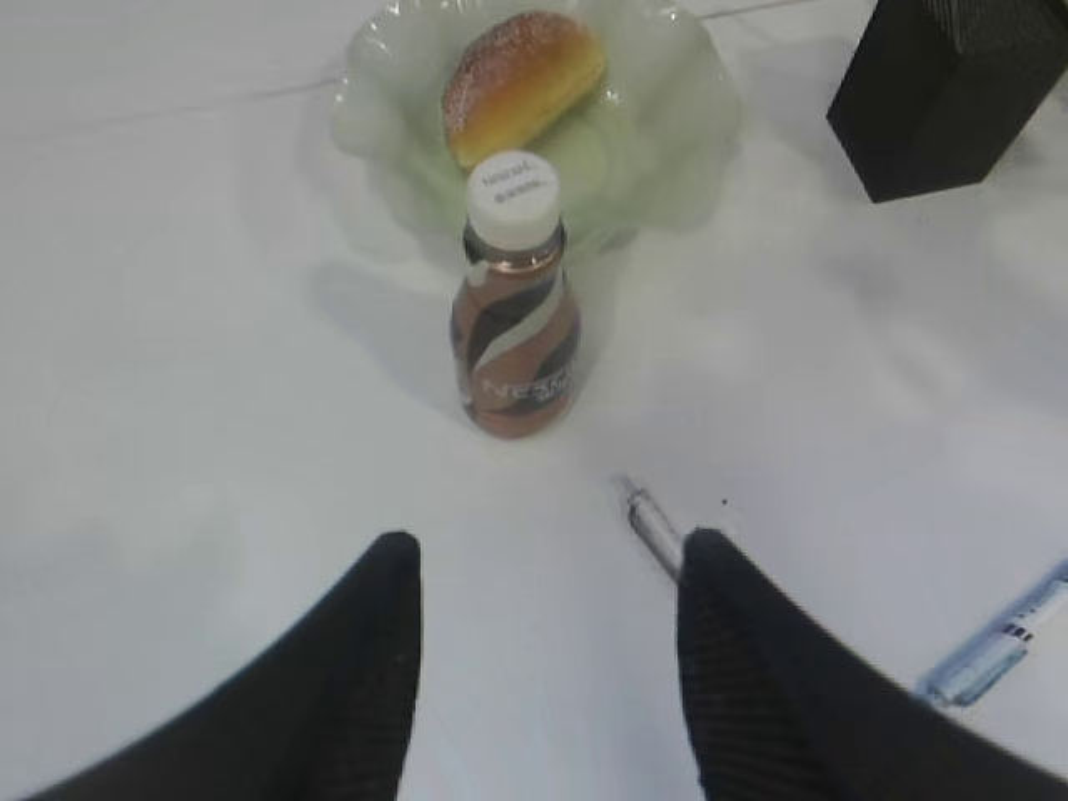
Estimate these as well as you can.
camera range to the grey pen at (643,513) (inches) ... 15.1
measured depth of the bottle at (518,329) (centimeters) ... 31.9
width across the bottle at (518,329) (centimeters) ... 4.5
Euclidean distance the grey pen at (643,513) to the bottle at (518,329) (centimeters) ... 12.0
